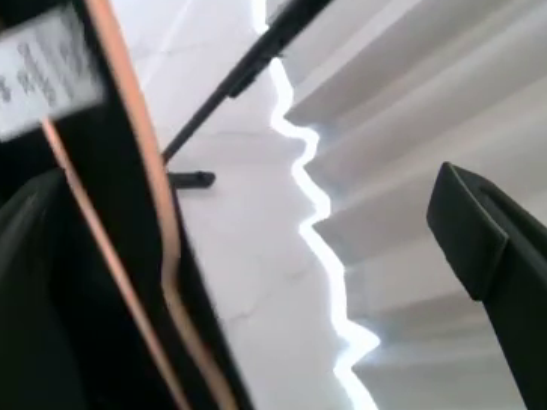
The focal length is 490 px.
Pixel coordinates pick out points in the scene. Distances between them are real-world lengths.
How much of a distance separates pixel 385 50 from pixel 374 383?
848mm

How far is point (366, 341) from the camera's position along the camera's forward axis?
1.340 meters

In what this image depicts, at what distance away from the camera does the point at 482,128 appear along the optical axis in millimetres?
1100

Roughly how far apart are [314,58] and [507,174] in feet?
2.148

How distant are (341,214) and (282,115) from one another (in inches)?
14.51

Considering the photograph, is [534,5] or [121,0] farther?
[121,0]

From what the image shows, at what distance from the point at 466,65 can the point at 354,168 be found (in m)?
0.383

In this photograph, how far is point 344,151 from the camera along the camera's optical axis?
54.69 inches

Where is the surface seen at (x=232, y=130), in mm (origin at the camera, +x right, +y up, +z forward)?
(-120, 216, 1400)

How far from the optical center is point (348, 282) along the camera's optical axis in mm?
1372

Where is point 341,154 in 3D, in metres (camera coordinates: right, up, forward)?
(0.185, 0.143, 1.398)

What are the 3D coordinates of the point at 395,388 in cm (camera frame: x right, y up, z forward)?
(29.5, -44.9, 125.2)

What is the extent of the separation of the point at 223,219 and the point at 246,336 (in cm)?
30.6

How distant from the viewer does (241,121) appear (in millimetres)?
1425

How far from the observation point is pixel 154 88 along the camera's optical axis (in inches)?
51.52

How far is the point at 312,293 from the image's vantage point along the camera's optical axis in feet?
4.464

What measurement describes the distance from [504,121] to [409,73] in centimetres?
28.6

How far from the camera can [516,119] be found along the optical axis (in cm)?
104.5

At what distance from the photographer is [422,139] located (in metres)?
1.222
